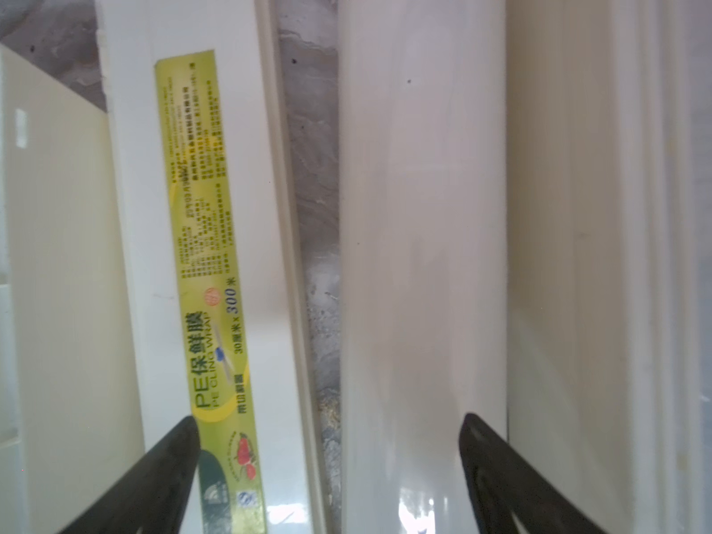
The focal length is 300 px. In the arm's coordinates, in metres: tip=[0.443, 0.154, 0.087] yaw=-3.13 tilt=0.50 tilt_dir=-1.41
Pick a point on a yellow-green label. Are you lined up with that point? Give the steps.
Yellow-green label: at (187, 82)
Going straight down, the gripper lands at: (344, 363)
Offset right in the picture ≈ -0.071 m
Offset up in the picture ≈ 0.129 m
Picture right, in the arm's axes = (cos(yaw), sin(yaw)) = (cos(-3.13), sin(-3.13)) = (-1.000, -0.012)
Picture up, in the arm's axes = (-sin(yaw), cos(yaw)) = (0.012, -1.000)
Move = offset right × picture right + offset up × picture up = -0.071 × (-1.000, -0.012) + 0.129 × (0.012, -1.000) = (0.073, -0.128) m
Target = tip + move = (0.443, 0.154) + (0.073, -0.128) = (0.516, 0.026) m
Length of the move = √(0.073² + (-0.128)²) = 0.147 m
Lined up (within 0.02 m)? 0.147 ≥ 0.02, so no
